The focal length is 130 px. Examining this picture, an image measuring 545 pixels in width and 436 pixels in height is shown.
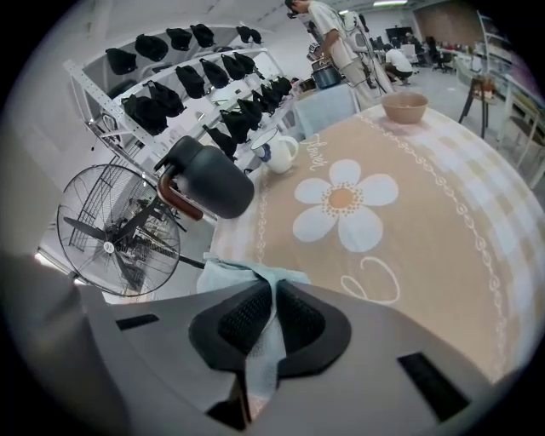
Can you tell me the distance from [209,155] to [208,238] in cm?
125.2

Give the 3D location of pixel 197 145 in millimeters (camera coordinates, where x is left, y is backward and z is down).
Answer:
(165, -229, -152)

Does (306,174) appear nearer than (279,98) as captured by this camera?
Yes

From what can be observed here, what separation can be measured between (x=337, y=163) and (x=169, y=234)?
83.3 cm

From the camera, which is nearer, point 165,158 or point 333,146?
point 165,158

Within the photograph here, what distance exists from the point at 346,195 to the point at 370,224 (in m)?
0.062

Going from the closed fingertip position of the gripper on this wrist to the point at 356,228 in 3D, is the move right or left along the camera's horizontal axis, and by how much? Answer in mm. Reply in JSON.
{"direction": "right", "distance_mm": 115}

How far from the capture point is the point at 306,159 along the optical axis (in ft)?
0.959

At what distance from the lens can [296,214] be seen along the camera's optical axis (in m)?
0.226

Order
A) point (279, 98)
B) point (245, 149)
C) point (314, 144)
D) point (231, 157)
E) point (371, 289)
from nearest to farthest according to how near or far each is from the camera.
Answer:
point (371, 289) → point (314, 144) → point (231, 157) → point (245, 149) → point (279, 98)

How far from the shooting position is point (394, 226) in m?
0.125

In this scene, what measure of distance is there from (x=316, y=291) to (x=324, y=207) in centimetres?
14.4

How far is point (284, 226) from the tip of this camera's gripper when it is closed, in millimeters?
127

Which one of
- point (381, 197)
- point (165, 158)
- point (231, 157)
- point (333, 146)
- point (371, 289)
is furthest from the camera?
point (231, 157)

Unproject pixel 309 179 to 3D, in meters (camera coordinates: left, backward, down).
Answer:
(-0.069, -0.252, -0.076)

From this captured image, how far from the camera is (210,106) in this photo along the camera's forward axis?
2.770 metres

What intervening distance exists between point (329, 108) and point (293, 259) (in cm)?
143.6

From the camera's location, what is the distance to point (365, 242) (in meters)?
0.139

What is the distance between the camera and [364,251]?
135mm

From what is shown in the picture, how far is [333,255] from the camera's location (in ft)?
0.512

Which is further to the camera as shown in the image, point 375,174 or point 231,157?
point 231,157

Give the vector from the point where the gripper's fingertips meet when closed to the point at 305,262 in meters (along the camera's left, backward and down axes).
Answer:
(-0.049, -0.066, 0.012)

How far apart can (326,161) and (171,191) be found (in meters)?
0.313

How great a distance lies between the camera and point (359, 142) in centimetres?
22.1

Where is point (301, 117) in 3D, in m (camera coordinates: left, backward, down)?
(-0.272, -1.165, -1.065)

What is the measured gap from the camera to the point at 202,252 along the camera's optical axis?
1212 millimetres

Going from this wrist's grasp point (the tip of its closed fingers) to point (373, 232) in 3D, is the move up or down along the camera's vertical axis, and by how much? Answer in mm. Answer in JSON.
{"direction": "up", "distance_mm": 32}
